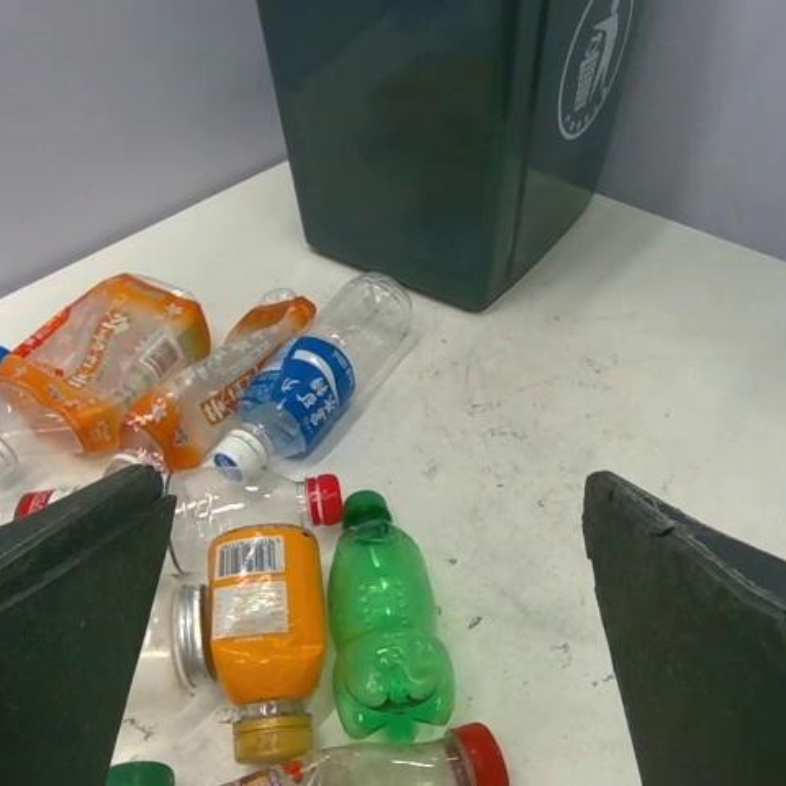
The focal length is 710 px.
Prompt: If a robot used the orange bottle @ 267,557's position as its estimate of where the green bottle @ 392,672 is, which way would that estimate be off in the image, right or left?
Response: Left.

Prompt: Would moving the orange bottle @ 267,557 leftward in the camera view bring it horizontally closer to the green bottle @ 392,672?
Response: No.

